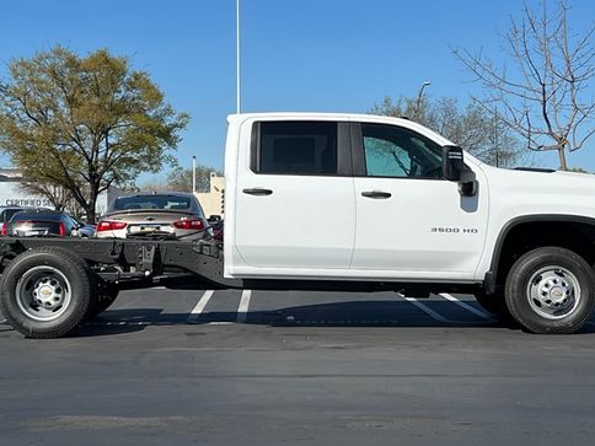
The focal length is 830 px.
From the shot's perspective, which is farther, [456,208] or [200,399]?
[456,208]

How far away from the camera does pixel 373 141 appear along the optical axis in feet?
28.7

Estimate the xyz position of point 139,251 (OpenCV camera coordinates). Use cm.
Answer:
(-173, 31, 908)

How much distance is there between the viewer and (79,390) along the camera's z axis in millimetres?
6606

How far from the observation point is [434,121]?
92.2 ft

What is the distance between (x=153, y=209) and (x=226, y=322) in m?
1.90

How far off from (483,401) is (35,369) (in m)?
3.88

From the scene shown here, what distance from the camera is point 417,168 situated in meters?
8.73

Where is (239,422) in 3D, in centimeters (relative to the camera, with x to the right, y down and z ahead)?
(-40, 135, 569)

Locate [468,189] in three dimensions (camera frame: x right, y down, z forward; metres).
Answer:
(1.75, -0.34, 8.56)

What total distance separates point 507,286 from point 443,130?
1887cm

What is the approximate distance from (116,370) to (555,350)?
420 centimetres

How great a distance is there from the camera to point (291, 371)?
730cm

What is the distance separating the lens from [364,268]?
863 centimetres

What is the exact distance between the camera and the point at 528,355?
8021mm

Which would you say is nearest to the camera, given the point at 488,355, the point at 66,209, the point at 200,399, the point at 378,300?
the point at 200,399

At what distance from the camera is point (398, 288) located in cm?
893

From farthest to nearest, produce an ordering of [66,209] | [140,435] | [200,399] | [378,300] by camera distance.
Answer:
[66,209]
[378,300]
[200,399]
[140,435]

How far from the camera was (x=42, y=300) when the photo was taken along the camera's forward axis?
8846mm

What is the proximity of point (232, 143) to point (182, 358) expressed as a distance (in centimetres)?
230

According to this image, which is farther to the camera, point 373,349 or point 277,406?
point 373,349

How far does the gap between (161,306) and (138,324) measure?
184 centimetres

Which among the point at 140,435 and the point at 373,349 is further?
the point at 373,349
